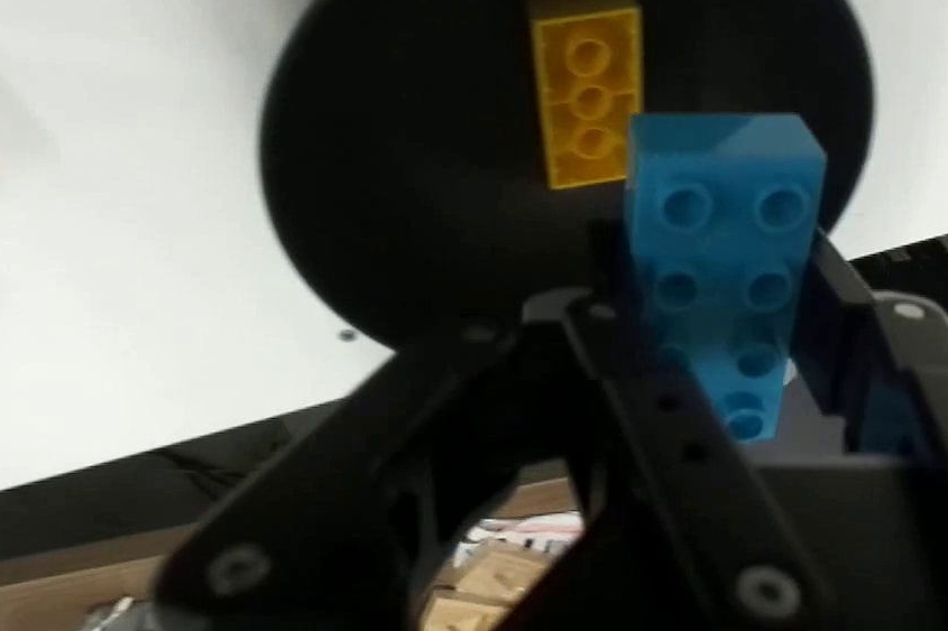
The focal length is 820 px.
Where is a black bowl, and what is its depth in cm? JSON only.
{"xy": [393, 104], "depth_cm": 26.2}
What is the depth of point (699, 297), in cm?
14.8
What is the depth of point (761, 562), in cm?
7.0
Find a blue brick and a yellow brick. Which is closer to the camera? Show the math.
Blue brick: pixel (719, 239), depth ≈ 14.5 cm
Yellow brick: pixel (592, 104), depth ≈ 24.7 cm
Depths: 14.5 < 24.7
Answer: blue brick
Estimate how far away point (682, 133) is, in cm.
14.8
